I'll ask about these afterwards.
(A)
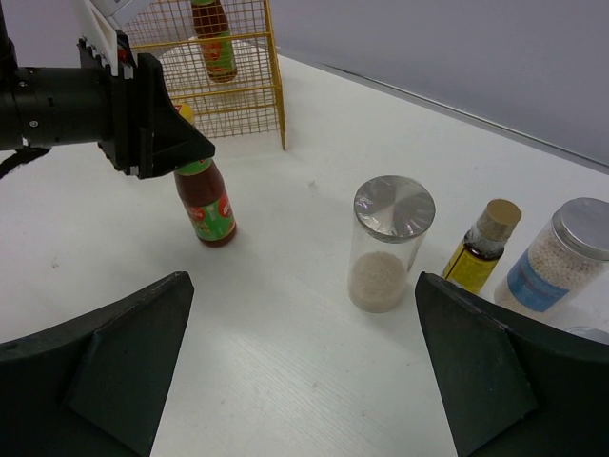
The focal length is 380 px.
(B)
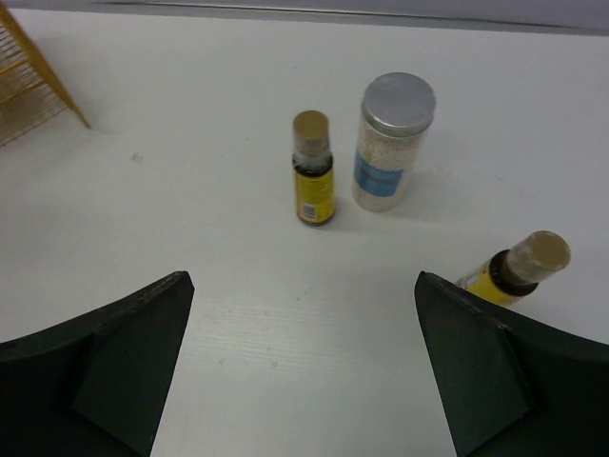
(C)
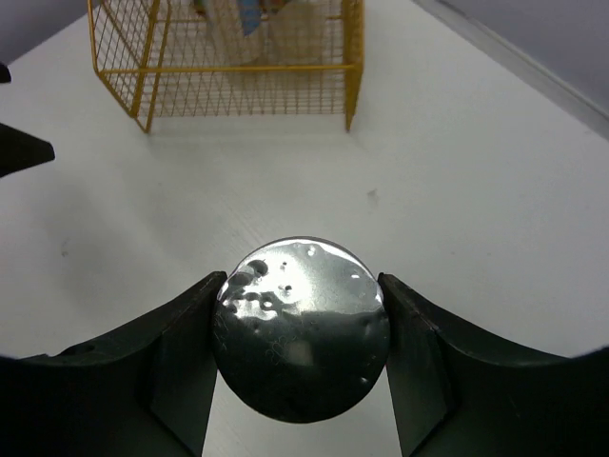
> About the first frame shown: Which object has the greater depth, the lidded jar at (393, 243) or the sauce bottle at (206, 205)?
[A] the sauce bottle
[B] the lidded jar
A
